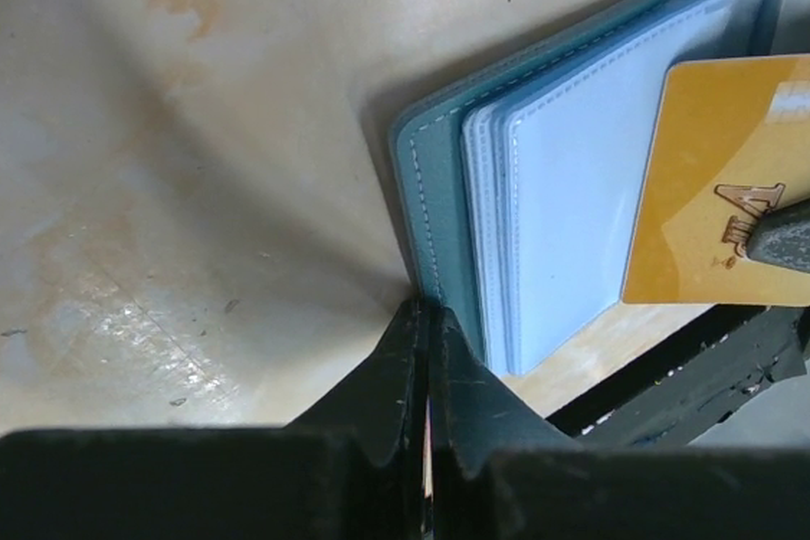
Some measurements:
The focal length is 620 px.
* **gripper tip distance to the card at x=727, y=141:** 0.079 m
